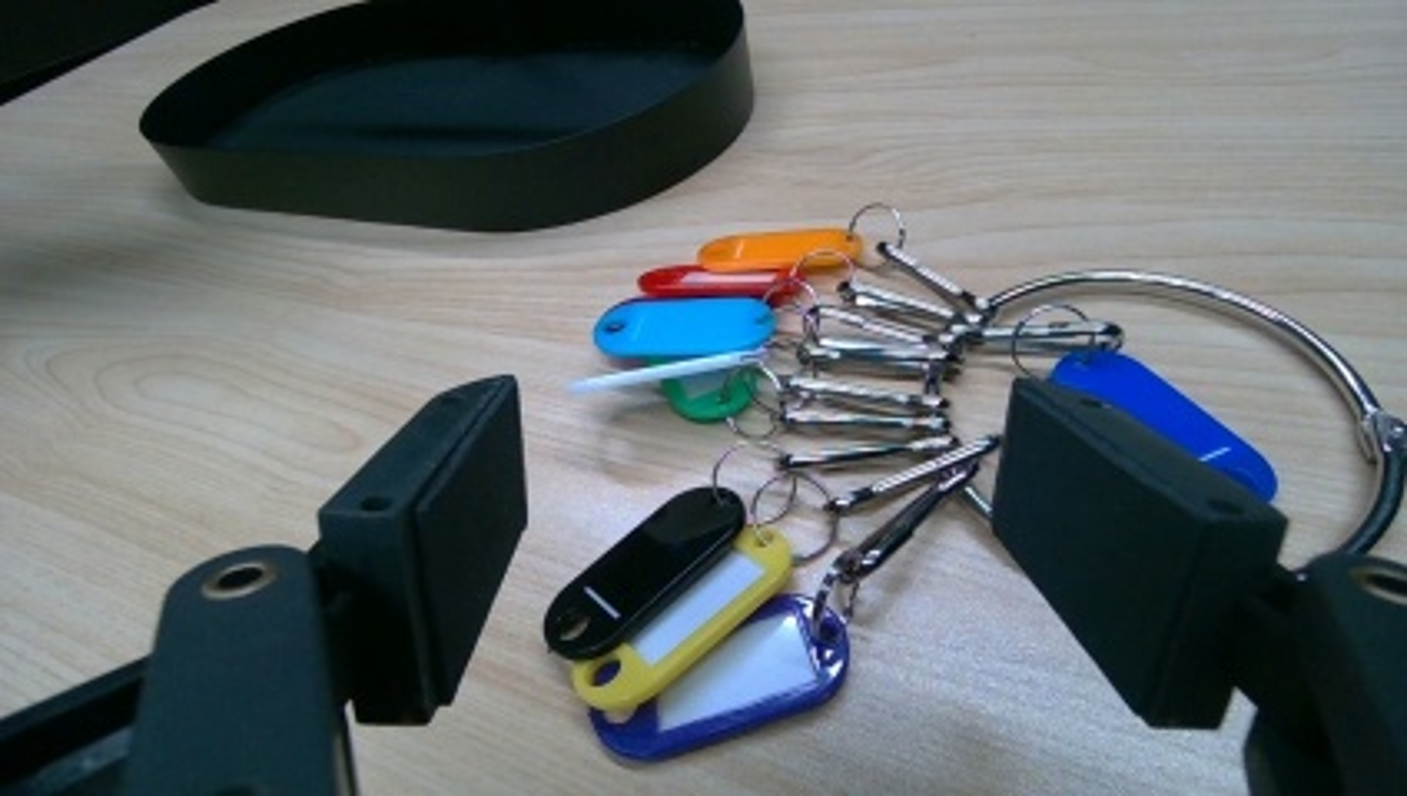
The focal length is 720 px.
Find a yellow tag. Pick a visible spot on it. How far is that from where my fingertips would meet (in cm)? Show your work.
Where the fingertips would meet: at (758, 453), depth ≈ 11.2 cm
Yellow tag: at (744, 578), depth ≈ 13.7 cm
Ahead = object depth − fingertip depth = 13.7 − 11.2 = 2.5 cm
Right of the fingertips ≈ -0.1 cm
Down from the fingertips ≈ 2.6 cm
Straight-line distance = √(ahead² + right² + down²) = √(2.5² + (-0.1)² + 2.6²) = 3.6 cm
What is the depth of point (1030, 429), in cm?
9.3
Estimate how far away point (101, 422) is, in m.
0.219
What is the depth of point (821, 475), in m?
0.157
